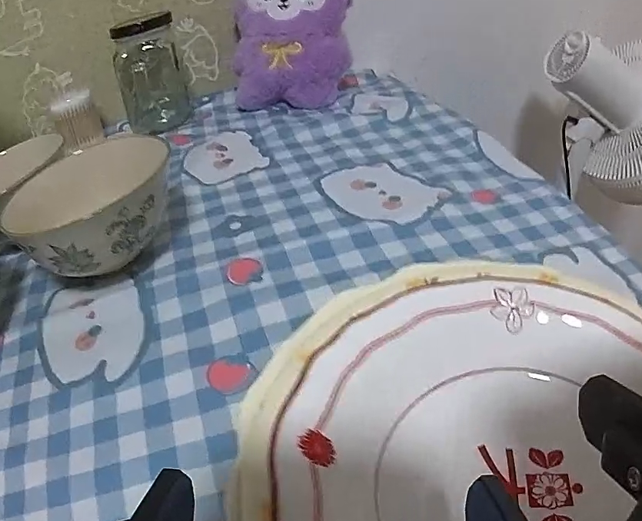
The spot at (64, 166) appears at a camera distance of 13 in.
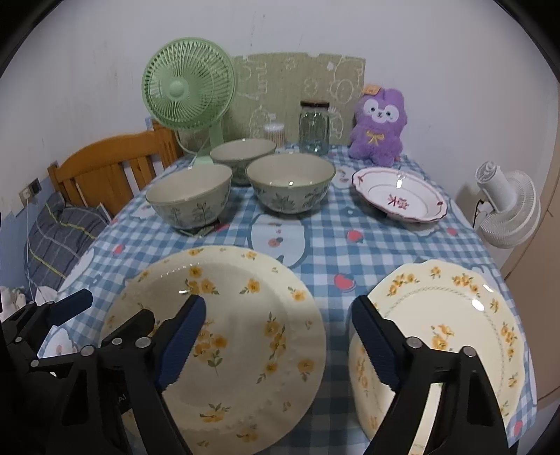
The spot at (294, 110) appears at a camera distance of 20 in.
